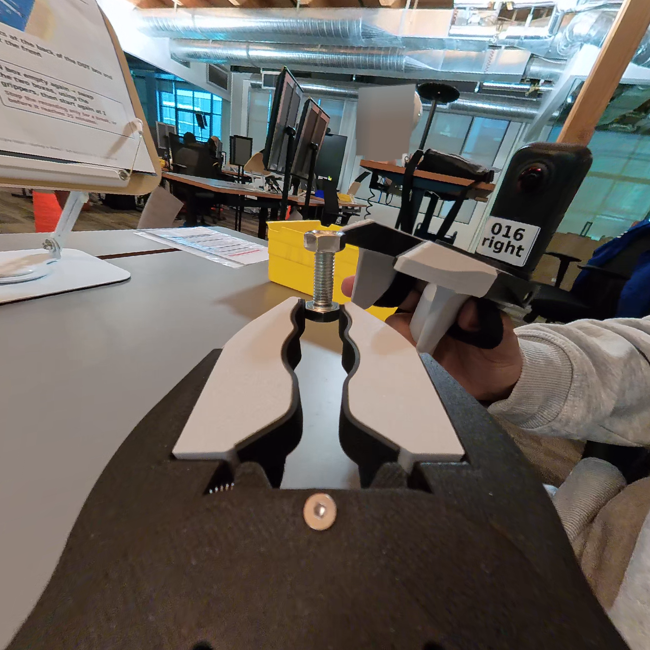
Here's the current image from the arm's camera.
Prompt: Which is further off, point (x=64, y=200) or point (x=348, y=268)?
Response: point (x=64, y=200)

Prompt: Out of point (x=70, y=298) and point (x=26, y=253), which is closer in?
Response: point (x=70, y=298)

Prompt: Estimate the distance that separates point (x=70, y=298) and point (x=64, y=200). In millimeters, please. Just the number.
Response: 4486

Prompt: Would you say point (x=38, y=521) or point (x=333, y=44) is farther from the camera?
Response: point (x=333, y=44)

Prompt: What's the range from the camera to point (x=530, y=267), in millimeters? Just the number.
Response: 209

